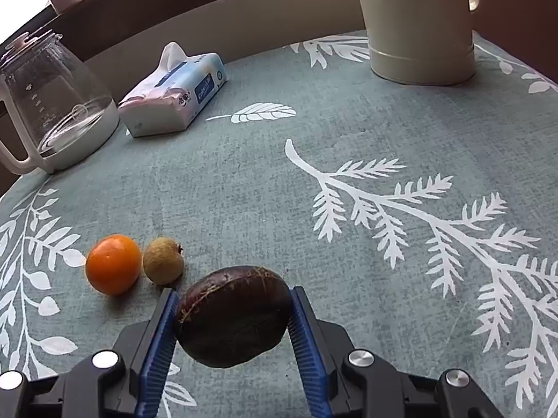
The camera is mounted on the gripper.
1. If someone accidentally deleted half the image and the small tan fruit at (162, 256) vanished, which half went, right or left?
left
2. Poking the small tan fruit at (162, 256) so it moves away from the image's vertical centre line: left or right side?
right
